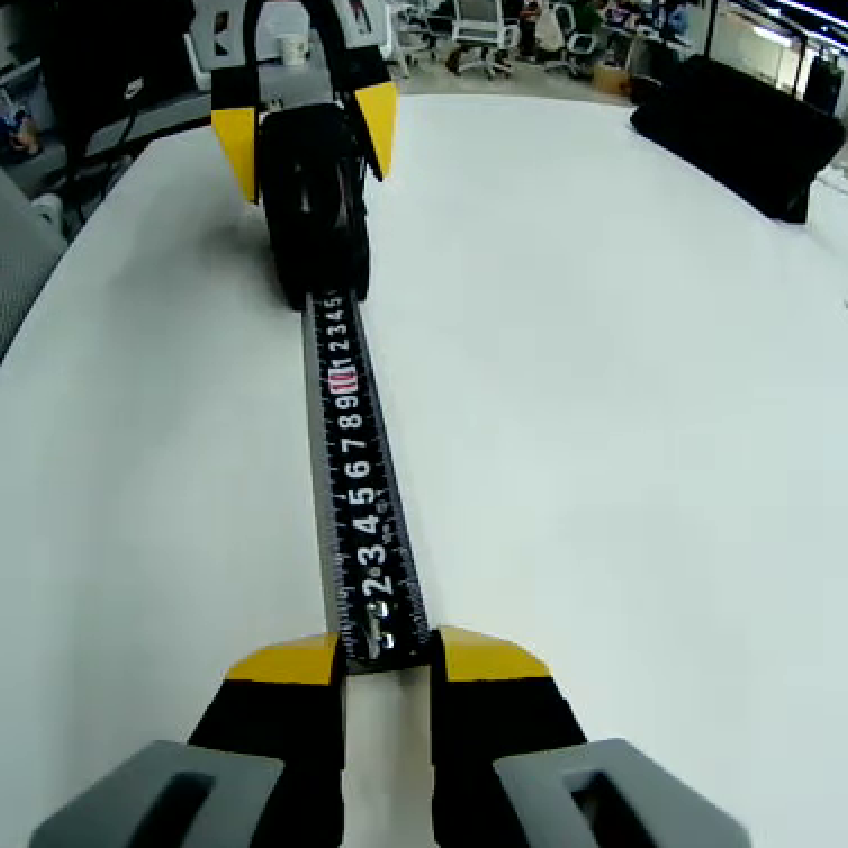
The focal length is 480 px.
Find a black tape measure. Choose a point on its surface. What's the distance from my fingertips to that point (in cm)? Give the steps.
Where the fingertips would meet: at (387, 630), depth ≈ 12.5 cm
Black tape measure: at (383, 624), depth ≈ 12.1 cm
Forward = object depth - fingertip depth = 12.1 - 12.5 = -0.4 cm
Right of the fingertips ≈ -0.1 cm
Down from the fingertips ≈ -0.4 cm
Straight-line distance = sqrt(forward^2 + right^2 + down^2) = sqrt((-0.4)^2 + (-0.1)^2 + (-0.4)^2) = 0.6 cm
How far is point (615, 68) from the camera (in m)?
3.067
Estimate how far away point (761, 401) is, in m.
0.172
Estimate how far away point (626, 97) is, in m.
3.142
